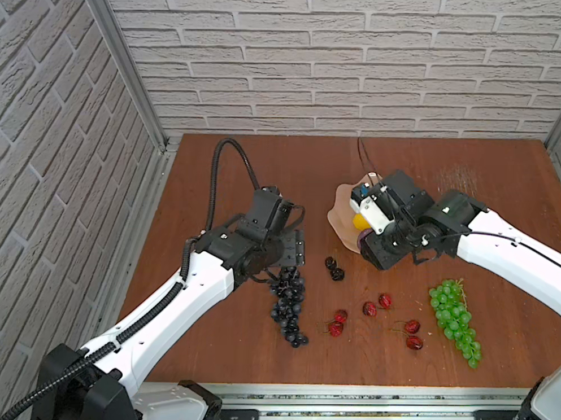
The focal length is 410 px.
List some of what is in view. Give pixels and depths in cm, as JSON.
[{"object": "green grape bunch", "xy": [449, 299], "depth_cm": 88.4}, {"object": "black cherry pair", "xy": [337, 274], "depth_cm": 94.4}]
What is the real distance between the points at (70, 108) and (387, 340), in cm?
82.7
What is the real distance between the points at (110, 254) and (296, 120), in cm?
61.1
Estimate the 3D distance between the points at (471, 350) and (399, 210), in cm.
41.5
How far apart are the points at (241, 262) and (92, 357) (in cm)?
19.8
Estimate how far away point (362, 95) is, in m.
1.17
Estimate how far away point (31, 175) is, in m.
0.73
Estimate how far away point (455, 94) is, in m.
1.16
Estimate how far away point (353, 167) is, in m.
1.19
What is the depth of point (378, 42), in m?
1.04
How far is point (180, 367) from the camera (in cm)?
82.7
